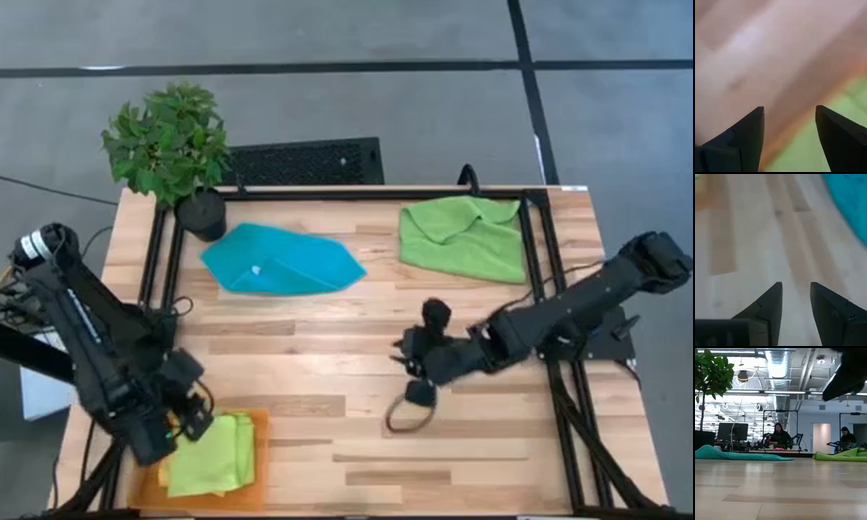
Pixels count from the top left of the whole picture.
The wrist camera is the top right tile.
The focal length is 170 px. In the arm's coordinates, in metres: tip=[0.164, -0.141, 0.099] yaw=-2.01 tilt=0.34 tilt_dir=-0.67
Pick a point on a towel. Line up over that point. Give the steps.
Towel: at (806, 153)
Going straight down, the gripper lands at: (774, 96)
Gap right in the picture ≈ 0.044 m
Gap up in the picture ≈ -0.079 m
Picture right, in the arm's axes = (cos(yaw), sin(yaw)) = (cos(-2.01), sin(-2.01)) = (-0.425, -0.905)
Picture up, in the arm's axes = (-sin(yaw), cos(yaw)) = (0.905, -0.425)
Move = gap right × picture right + gap up × picture up = 0.044 × (-0.425, -0.905) + (-0.079) × (0.905, -0.425) = (-0.090, -0.006) m
New position = tip + move = (0.164, -0.141) + (-0.090, -0.006) = (0.074, -0.147) m
Length of the move = √((-0.090)² + (-0.006)²) = 0.090 m
Lined up before moving (within 0.02 m)? 0.090 ≥ 0.02, so no
